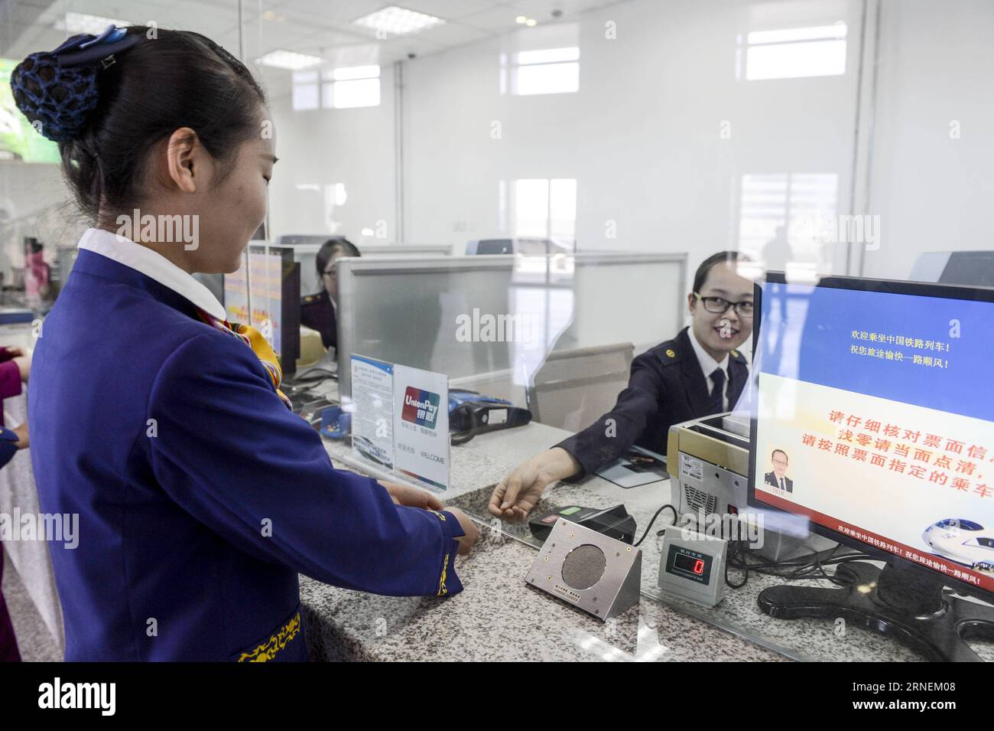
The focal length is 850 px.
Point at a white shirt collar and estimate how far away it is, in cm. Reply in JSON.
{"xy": [151, 268], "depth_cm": 91.3}
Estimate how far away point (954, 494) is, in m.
0.931
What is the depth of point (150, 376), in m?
0.829
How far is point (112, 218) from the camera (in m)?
0.941
